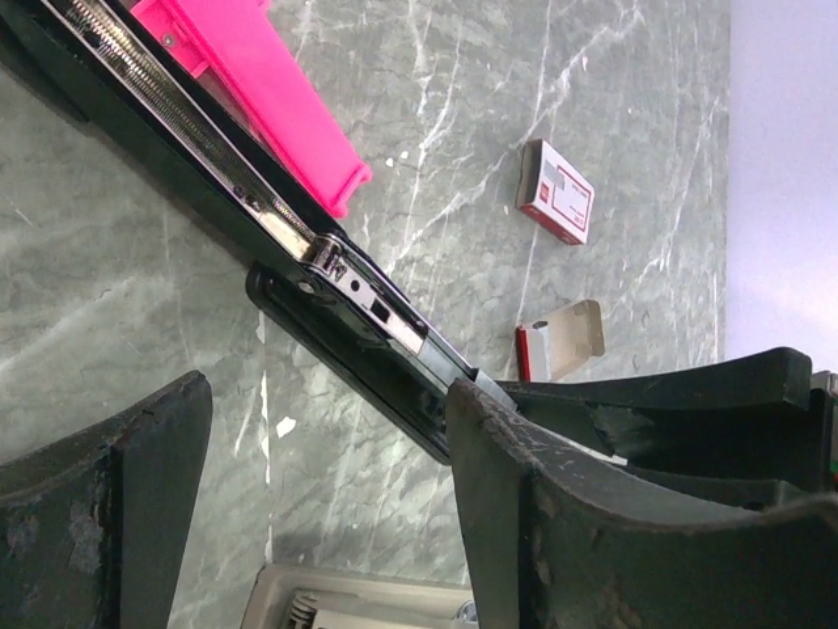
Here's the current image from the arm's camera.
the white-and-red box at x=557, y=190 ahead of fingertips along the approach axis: 183 millimetres.
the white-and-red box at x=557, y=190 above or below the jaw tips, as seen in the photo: Above.
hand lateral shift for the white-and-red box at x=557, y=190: 124 millimetres right.
